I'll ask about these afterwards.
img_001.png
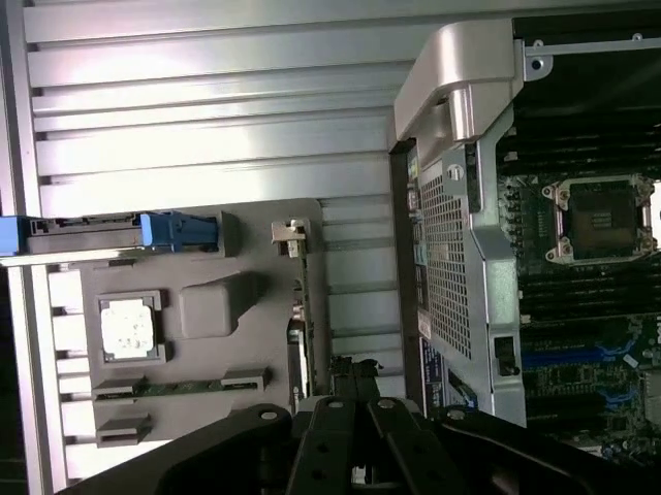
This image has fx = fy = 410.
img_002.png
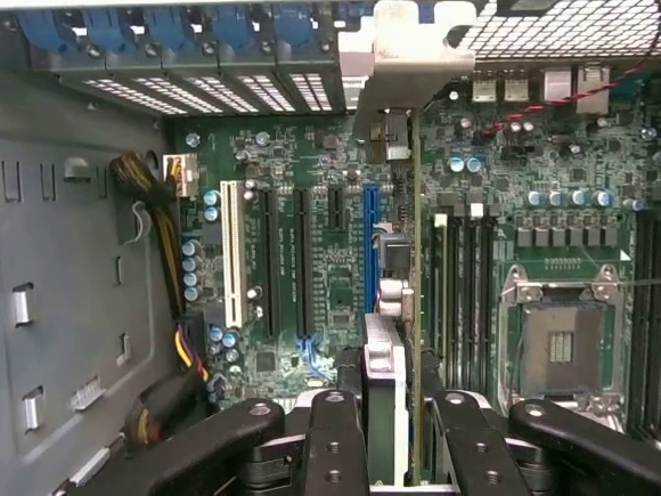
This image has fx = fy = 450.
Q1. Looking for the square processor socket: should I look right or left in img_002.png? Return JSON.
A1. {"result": "right"}

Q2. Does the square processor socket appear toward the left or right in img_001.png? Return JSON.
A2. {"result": "right"}

